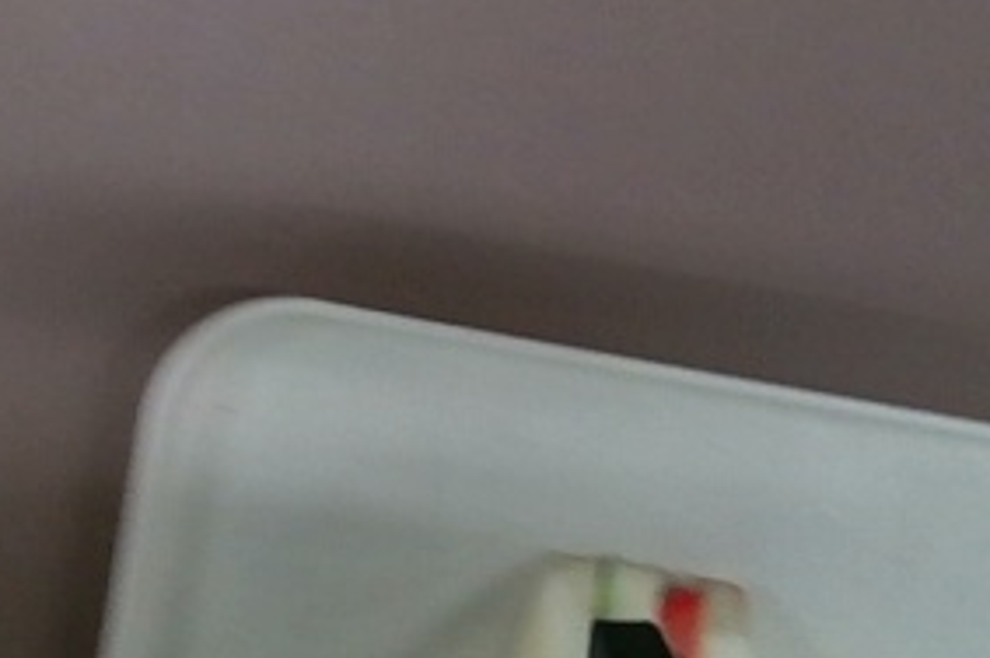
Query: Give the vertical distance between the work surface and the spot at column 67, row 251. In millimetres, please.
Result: 0 mm.
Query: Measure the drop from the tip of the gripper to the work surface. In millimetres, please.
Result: 165 mm.
